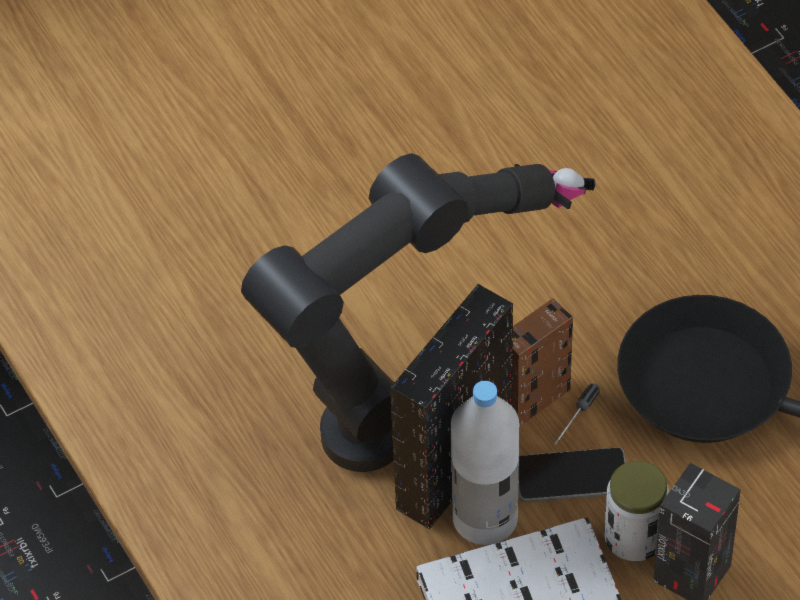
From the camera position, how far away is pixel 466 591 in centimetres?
411.6

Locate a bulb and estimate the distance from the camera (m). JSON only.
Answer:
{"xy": [573, 179], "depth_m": 4.183}

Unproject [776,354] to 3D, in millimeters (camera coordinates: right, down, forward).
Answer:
(520, 75, 4328)

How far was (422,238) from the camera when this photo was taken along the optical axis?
4004 millimetres

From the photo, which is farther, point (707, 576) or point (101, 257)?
point (101, 257)

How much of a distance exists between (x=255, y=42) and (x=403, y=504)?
85.7cm

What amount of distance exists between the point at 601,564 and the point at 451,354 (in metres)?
0.366

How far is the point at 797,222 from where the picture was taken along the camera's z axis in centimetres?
448.9

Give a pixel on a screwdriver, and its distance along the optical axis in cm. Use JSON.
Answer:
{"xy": [583, 403], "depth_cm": 430.2}

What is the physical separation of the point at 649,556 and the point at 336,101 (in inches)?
35.28

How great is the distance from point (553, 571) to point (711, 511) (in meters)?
0.256

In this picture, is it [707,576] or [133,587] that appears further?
[133,587]

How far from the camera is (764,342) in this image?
14.264 ft

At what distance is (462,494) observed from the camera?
4114 mm

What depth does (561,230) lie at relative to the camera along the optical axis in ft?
14.735

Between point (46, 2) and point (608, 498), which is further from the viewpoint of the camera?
point (46, 2)

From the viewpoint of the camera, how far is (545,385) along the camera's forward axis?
4272 millimetres

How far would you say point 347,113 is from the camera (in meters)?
4.622

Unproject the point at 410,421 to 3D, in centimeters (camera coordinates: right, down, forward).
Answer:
(1.3, 15.6, 401.7)
